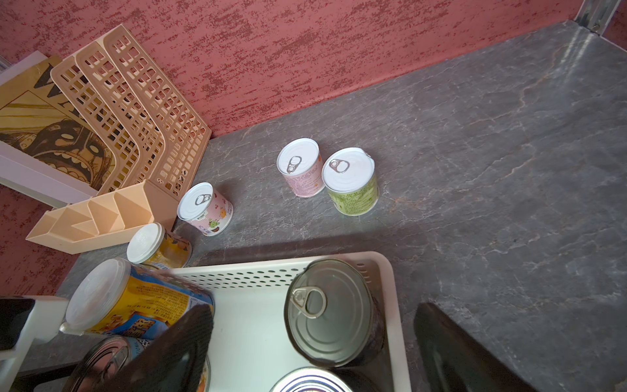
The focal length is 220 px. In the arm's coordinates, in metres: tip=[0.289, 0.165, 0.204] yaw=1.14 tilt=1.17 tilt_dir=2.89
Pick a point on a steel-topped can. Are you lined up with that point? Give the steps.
Steel-topped can: pixel (331, 315)
Spot straight below the gripper: (356, 343)
Offset right in the image ≈ -0.016 m
Offset up in the image ≈ 0.018 m
Image right, in the arm's axes = (cos(yaw), sin(yaw)) = (cos(1.14), sin(1.14)) = (0.418, 0.909)
Image up, in the arm's axes = (-sin(yaw), cos(yaw)) = (-0.909, 0.418)
Move = offset right · image right + offset up · image up = -0.016 · (0.418, 0.909) + 0.018 · (-0.909, 0.418) = (-0.023, -0.007) m
Target = tip + move = (0.289, 0.165) + (-0.023, -0.007) = (0.266, 0.158) m
Length of the move = √((-0.023)² + (-0.007)²) = 0.024 m
Lined up (within 0.02 m)? 0.024 ≥ 0.02, so no
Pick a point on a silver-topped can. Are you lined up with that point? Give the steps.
Silver-topped can: pixel (349, 177)
Spot straight below the gripper: (356, 343)
Offset right in the image ≈ 0.003 m
Offset up in the image ≈ 0.186 m
Image right, in the arm's axes = (cos(yaw), sin(yaw)) = (cos(1.14), sin(1.14)) = (0.418, 0.909)
Image up, in the arm's axes = (-sin(yaw), cos(yaw)) = (-0.909, 0.418)
Move = offset right · image right + offset up · image up = 0.003 · (0.418, 0.909) + 0.186 · (-0.909, 0.418) = (-0.168, 0.080) m
Target = tip + move = (0.289, 0.165) + (-0.168, 0.080) = (0.121, 0.245) m
Length of the move = √((-0.168)² + 0.080²) = 0.186 m
Lined up (within 0.02 m)? 0.186 ≥ 0.02, so no
